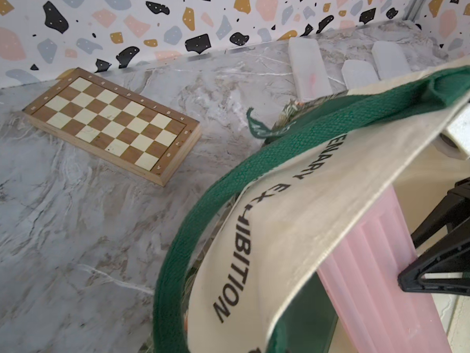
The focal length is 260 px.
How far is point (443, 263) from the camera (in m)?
0.202
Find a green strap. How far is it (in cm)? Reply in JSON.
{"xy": [357, 116], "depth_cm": 14.4}
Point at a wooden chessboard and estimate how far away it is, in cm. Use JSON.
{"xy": [117, 124], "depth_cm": 41.7}
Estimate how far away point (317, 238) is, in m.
0.101
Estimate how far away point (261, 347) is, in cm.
9.0
